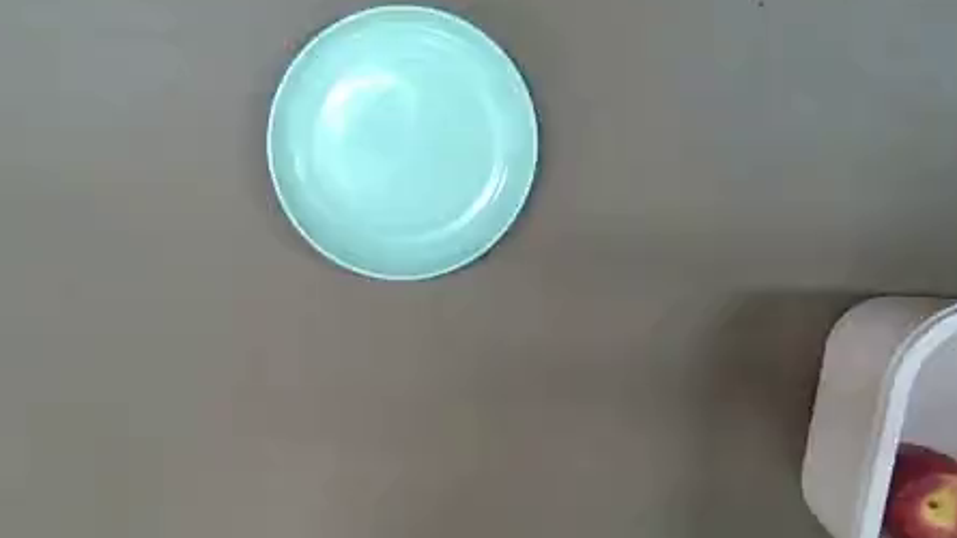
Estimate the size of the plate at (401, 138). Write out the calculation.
Real size: about 19.9 cm
Opposite edges: (402, 7), (402, 278)
Apparent size = 278 - 7 = 271 px
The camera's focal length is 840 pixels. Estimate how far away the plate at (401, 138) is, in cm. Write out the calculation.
Distance = focal length * real size / apparent size = 840 * 19.9 / 271 = 61.7 cm
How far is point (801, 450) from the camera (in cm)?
68.9
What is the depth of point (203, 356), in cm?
67.6
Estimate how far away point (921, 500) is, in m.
0.630
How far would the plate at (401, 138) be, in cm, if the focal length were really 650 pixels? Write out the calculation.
Distance = focal length * real size / apparent size = 650 * 19.9 / 271 = 47.7 cm
